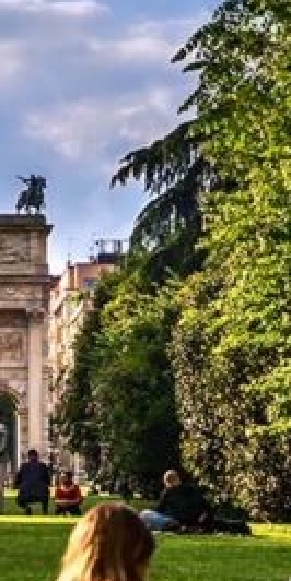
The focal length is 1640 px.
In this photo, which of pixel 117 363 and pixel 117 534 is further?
pixel 117 363

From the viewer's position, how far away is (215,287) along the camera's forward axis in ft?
120

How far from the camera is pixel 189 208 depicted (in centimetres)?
4301

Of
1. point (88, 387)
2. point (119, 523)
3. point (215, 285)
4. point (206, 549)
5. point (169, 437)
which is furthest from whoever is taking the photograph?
point (88, 387)

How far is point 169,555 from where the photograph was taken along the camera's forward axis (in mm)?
19117

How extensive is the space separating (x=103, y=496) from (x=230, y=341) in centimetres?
2211

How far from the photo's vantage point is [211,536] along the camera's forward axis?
2437 cm

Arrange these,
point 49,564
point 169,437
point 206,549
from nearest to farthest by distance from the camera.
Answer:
point 49,564
point 206,549
point 169,437

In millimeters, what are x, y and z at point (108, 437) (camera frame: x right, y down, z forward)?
(-1074, 4246, 47004)

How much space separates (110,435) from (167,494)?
69.5 feet

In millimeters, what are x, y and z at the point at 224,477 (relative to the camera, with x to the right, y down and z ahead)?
(1777, 4217, 36761)

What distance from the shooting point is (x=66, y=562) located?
5.11 m

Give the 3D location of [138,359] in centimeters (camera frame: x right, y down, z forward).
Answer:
(-18, 191, 4540)

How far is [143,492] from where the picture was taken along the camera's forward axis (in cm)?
4625

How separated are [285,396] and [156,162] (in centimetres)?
1749

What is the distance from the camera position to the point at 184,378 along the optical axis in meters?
38.4

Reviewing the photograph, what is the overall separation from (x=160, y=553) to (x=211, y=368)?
16260mm

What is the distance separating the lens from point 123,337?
155 feet

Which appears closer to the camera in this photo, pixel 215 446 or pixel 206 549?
pixel 206 549

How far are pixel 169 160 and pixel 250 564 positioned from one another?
2609 centimetres

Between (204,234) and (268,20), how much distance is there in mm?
15075

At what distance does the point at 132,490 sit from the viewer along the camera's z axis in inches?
1859

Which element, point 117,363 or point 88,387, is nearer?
point 117,363
